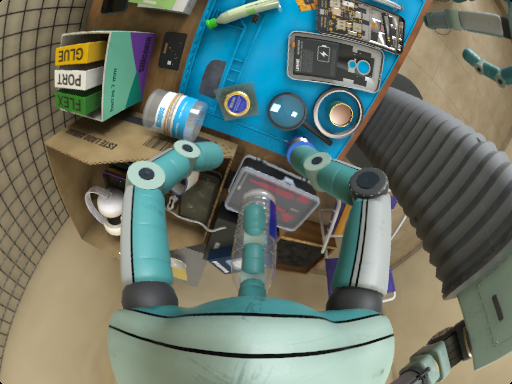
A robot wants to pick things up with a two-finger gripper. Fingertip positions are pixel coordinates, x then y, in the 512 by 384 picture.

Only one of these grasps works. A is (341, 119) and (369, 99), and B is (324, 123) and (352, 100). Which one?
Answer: B

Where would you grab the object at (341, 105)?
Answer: [[327, 126], [350, 99]]

